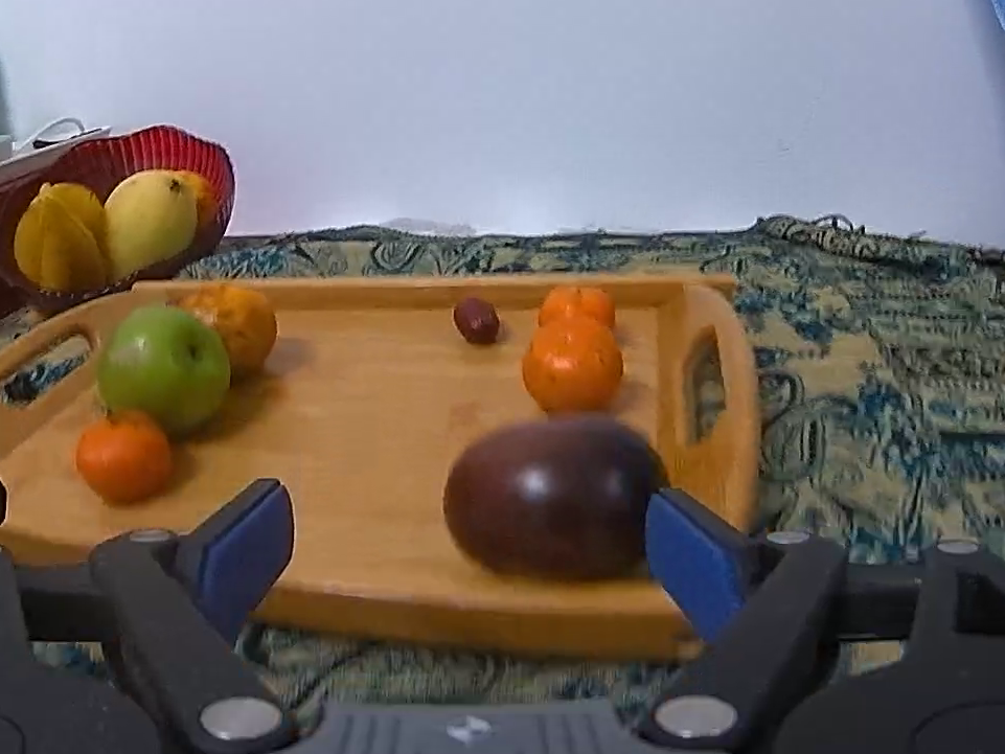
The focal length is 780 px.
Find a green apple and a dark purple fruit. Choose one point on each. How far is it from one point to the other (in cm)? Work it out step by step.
Green apple: at (164, 364), depth ≈ 30.9 cm
Dark purple fruit: at (547, 497), depth ≈ 20.2 cm
Difference in the image plane ≈ 15.1 cm
Depth difference = 30.9 - 20.2 = 10.7 cm
Distance = sqrt(difference in the image plane^2 + depth difference^2) = sqrt(15.1^2 + 10.7^2) = 18.5 cm
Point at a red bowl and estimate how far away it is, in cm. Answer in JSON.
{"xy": [106, 161], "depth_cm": 68.3}
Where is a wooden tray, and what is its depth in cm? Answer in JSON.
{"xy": [367, 402], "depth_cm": 35.5}
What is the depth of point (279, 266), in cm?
54.3
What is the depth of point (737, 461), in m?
0.235
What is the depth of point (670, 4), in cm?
63.4
